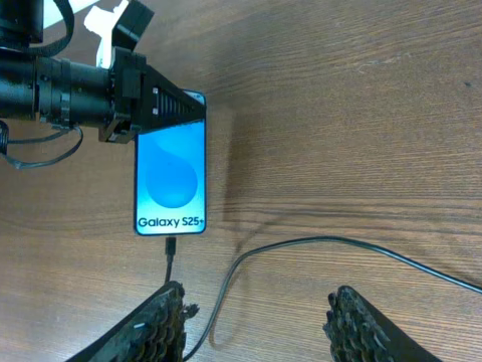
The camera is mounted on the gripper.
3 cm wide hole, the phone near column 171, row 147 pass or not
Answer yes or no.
no
